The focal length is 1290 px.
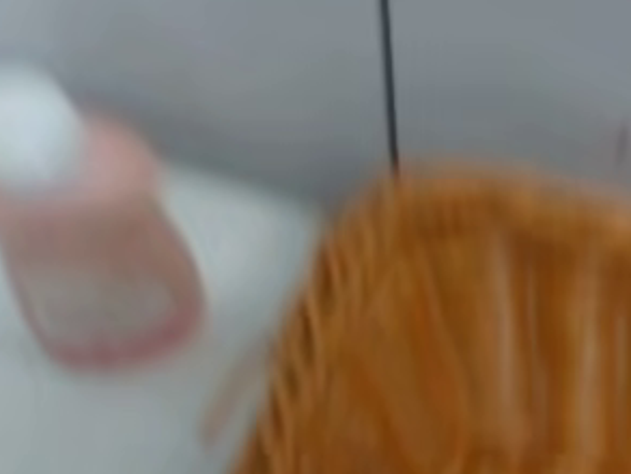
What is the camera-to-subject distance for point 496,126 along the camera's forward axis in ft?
1.47

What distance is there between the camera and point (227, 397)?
41.6cm

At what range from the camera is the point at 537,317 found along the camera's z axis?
1.291 feet

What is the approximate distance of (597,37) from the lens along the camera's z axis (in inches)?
15.71

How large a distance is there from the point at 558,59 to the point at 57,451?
0.656 feet

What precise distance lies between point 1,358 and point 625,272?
0.661 feet

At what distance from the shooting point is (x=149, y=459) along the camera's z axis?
0.40m

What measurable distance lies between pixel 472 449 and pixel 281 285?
0.09 m

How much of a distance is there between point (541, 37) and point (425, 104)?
0.06m

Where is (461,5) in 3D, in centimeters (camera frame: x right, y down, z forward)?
(4.6, -7.2, 40.8)

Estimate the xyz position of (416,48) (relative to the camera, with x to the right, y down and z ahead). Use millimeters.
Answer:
(33, -62, 430)

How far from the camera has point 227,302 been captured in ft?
1.45

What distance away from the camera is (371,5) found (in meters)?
0.42

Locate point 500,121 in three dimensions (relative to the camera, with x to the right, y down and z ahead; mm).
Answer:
(64, -40, 444)

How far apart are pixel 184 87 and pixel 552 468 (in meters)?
0.20

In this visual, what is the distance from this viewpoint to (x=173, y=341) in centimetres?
43.1

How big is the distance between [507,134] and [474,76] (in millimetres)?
28

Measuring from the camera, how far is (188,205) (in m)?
0.47
